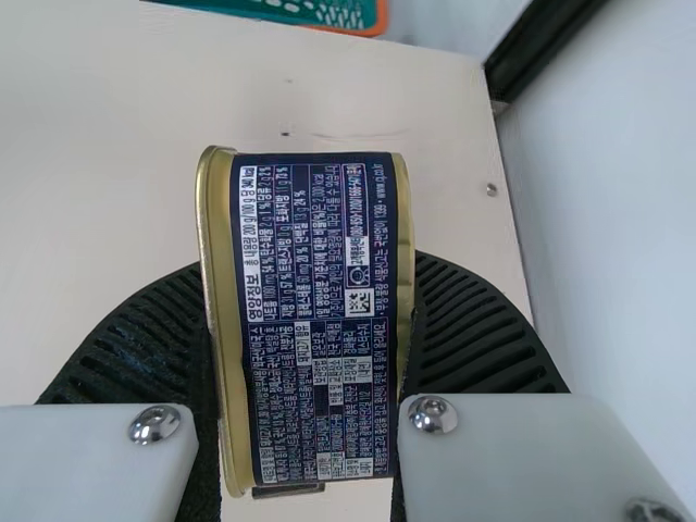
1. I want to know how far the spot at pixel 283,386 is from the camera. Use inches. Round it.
That's 4 in.
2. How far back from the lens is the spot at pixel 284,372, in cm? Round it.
Somewhere near 9 cm.
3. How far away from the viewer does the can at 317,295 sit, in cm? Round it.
9 cm from the camera.
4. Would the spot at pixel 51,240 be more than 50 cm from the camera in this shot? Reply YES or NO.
NO
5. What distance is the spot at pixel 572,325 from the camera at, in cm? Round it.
40 cm.
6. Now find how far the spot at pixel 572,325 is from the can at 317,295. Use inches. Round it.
The distance is about 15 in.
